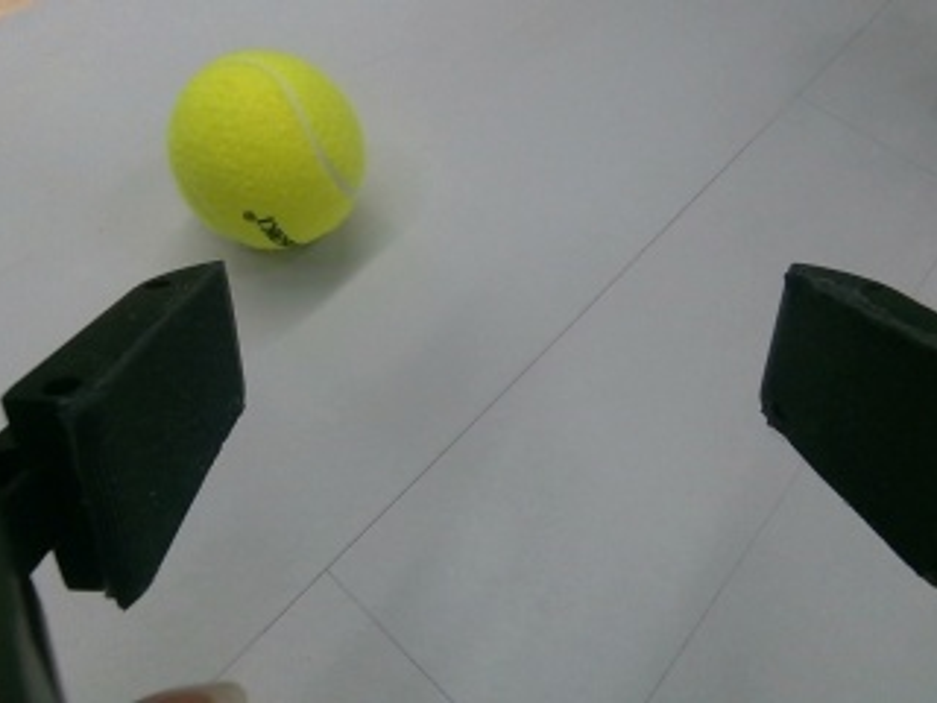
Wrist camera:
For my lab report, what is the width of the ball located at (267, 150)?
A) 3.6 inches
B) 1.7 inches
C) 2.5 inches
C) 2.5 inches
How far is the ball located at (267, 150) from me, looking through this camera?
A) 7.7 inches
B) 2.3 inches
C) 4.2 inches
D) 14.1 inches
A) 7.7 inches
